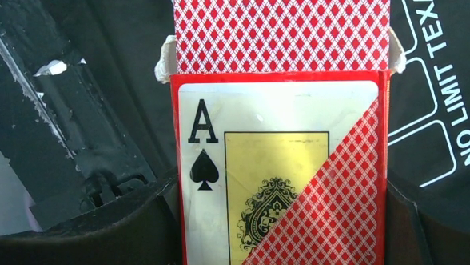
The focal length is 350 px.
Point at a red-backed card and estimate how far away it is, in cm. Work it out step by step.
Location: (282, 132)
Edges: (180, 188), (384, 187)
Size in pixels = √((384 − 180)² + (188 − 187)²) = 204 px
Actual size ≈ 6.1 cm
Distance = focal length × actual size ÷ size in pixels = 350 × 6.1 ÷ 204 = 10.5 cm
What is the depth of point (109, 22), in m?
0.327
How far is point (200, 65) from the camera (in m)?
0.103
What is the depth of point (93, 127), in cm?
34.5
